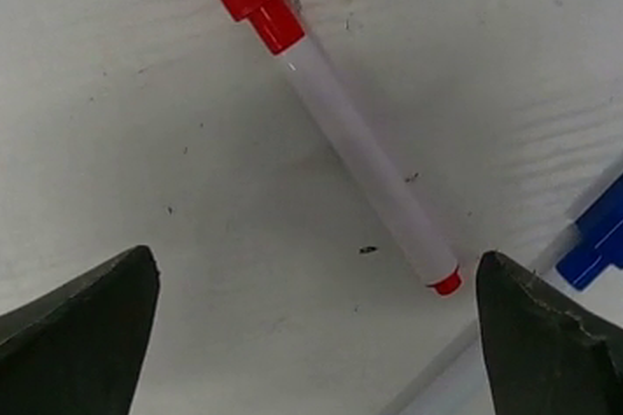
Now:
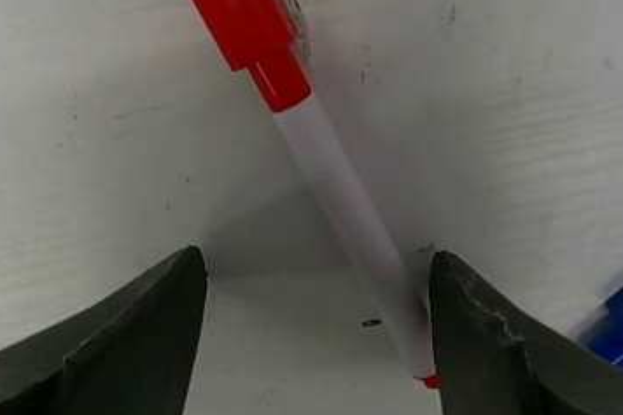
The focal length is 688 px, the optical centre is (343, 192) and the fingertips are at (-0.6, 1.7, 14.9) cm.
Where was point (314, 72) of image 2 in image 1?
[306, 20]
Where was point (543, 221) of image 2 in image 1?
[516, 148]
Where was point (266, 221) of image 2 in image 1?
[273, 156]
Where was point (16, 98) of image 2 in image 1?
[54, 60]
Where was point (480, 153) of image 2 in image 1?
[455, 88]
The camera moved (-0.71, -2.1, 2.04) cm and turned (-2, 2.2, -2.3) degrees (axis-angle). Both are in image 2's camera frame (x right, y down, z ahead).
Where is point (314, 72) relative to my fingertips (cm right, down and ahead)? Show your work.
Same point in image 1: (306, 20)
Lens distortion: small
With the camera's turn undone = (306, 20) rotated by (2, -2.2, 2.3) degrees = (286, -8)
Shift in y = -8 - 72 = -80 px
Pixels from centre = -8 - 192 = -200 px
Depth = (focal length * move down - pixels from centre * move ahead) / shift = (688 * (-2.1) - (-200) * 2.04) / (-80) = (-1444.8 - (-408)) / (-80) = -1036.8 / (-80) = 13.0 cm
Right of the camera = (x - centre x) * depth / focal length = (314 - 343) * 13.0 / 688 = -0.5 cm
Down from the camera = (y - centre y) * depth / focal length = (72 - 192) * 13.0 / 688 = -2.3 cm
Offset = (right, down, depth) - fingertips = (-0.5, -2.3, 13.0) - (-0.6, 1.7, 14.9) = (0.1, -4.0, -1.9) cm
Between the fingers? no
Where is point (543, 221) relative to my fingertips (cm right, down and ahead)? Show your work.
Same point in image 1: (516, 148)
Lens distortion: small
With the camera's turn undone = (516, 148) rotated by (2, -2.2, 2.3) degrees = (491, 131)
Shift in y = 131 - 221 = -90 px
Pixels from centre = 131 - 192 = -61 px
Depth = (focal length * move down - pixels from centre * move ahead) / shift = (688 * (-2.1) - (-61) * 2.04) / (-90) = (-1444.8 - (-124.44)) / (-90) = -1320.36 / (-90) = 14.7 cm
Right of the camera = (x - centre x) * depth / focal length = (543 - 343) * 14.7 / 688 = 4.3 cm
Down from the camera = (y - centre y) * depth / focal length = (221 - 192) * 14.7 / 688 = 0.6 cm
Offset = (right, down, depth) - fingertips = (4.3, 0.6, 14.7) - (-0.6, 1.7, 14.9) = (4.9, -1.1, -0.2) cm
Between the fingers? maybe
